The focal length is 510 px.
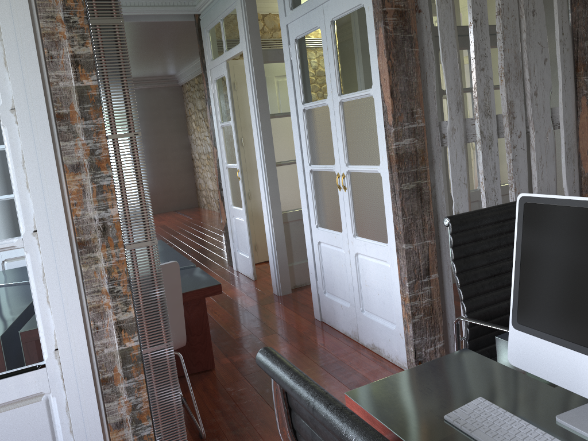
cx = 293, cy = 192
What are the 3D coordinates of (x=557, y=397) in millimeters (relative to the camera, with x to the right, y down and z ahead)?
(623, 485, 1202)

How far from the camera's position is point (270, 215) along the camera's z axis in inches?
176

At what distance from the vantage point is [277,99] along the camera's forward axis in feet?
14.9

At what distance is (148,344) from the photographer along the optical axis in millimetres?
1887

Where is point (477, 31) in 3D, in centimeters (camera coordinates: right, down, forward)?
(88, -77, 245)

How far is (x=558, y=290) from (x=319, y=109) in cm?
242

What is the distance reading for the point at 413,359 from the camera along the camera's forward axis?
7.71ft

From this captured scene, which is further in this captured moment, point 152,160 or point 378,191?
point 152,160

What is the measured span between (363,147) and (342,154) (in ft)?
0.73

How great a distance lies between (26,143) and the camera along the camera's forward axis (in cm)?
171

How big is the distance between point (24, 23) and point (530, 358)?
1.80 m

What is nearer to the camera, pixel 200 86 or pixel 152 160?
pixel 200 86

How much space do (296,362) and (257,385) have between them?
0.33 meters

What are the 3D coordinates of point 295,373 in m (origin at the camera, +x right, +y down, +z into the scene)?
(0.00, 0.31, 0.86)

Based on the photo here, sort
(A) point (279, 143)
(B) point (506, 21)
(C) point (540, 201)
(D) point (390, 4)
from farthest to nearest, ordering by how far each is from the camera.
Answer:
(A) point (279, 143) → (B) point (506, 21) → (D) point (390, 4) → (C) point (540, 201)

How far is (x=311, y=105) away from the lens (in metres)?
3.44

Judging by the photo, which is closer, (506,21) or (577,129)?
(506,21)

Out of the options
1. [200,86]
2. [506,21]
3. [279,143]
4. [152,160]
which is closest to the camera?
[506,21]

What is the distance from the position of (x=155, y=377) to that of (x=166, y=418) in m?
0.17

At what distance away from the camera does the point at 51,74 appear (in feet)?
5.64

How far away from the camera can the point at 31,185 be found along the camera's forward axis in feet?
5.65

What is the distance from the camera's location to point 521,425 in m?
1.09

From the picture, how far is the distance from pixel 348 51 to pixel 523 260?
6.65 feet
